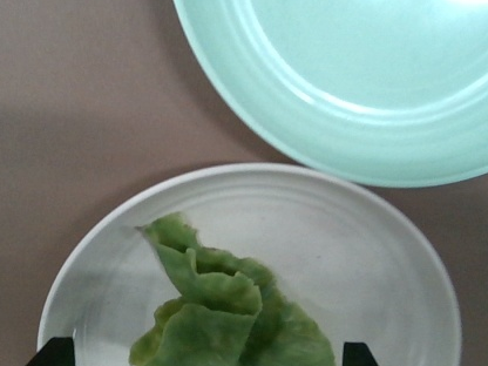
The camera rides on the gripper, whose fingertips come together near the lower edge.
Does the end effector need a leftward or rightward shift to align with the plate at (347, 257)? Right
From where this photo was taken, how far away is the plate at (347, 257), in cm? Approximately 21 centimeters
